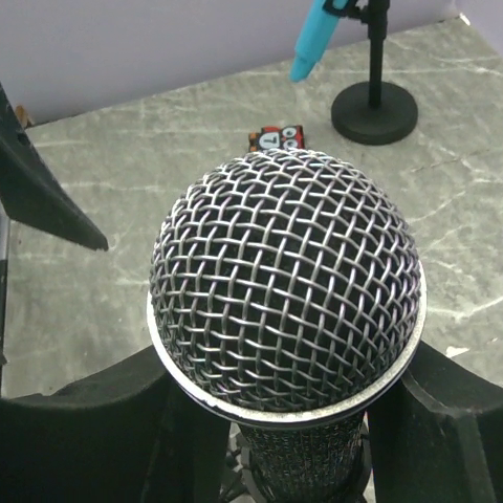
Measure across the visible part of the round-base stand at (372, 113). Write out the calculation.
Actual size ≈ 11.2 cm
Edge pixels: (331, 113), (417, 113)
Size in the image = 417 − 331 = 86 px
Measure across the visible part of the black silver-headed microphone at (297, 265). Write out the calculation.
Actual size ≈ 4.9 cm
Edge pixels: (234, 420), (340, 161)
Size in the image = √((340 − 234)² + (420 − 161)²) = 280 px
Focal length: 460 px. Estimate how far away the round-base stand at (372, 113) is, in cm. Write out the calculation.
Distance = focal length × actual size ÷ size in the image = 460 × 11.2 ÷ 86 = 59.9 cm
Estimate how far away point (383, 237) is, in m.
0.079
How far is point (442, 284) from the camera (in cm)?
46.7
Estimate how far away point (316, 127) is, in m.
0.609
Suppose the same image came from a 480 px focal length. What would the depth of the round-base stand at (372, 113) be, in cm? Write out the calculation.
Distance = focal length × actual size ÷ size in the image = 480 × 11.2 ÷ 86 = 62.5 cm
